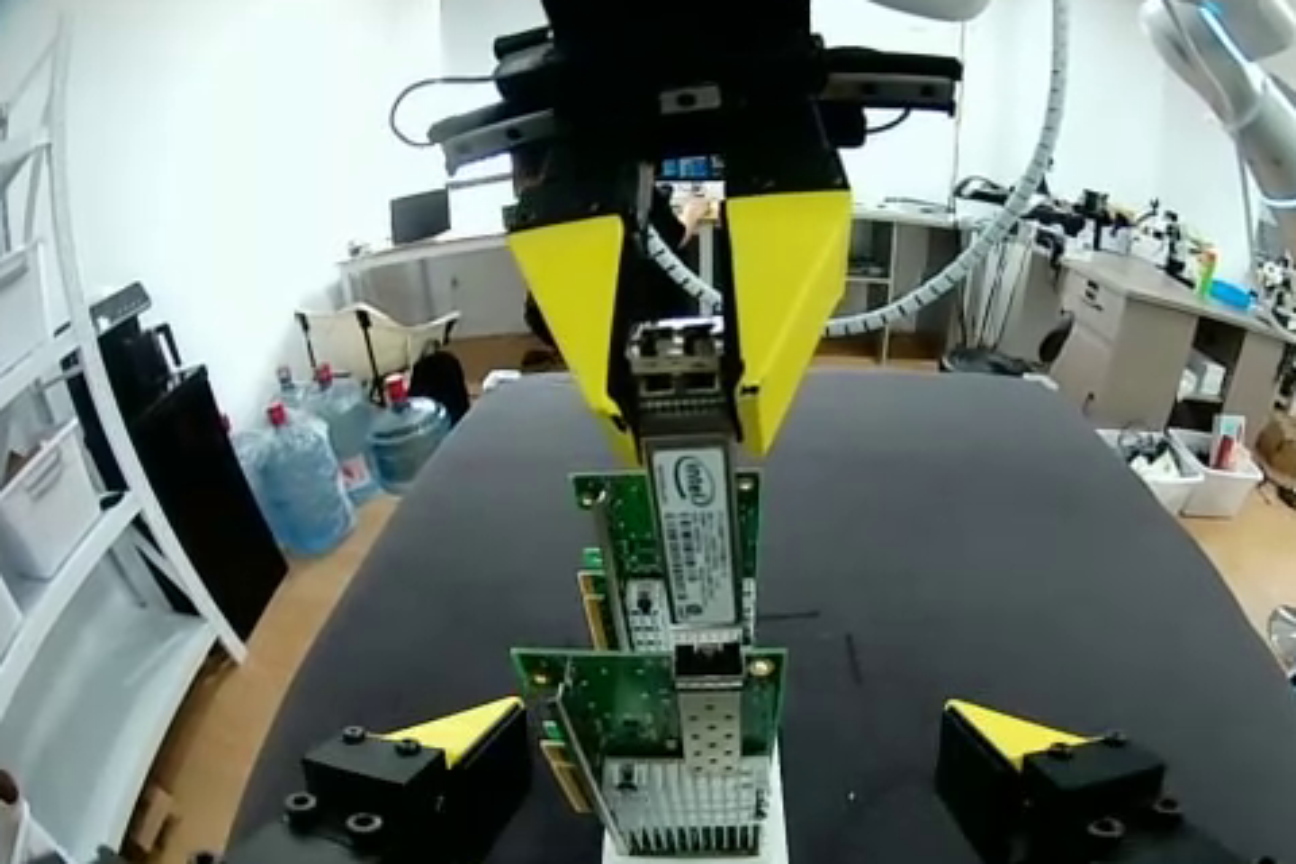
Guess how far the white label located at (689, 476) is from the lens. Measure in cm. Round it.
11 centimeters
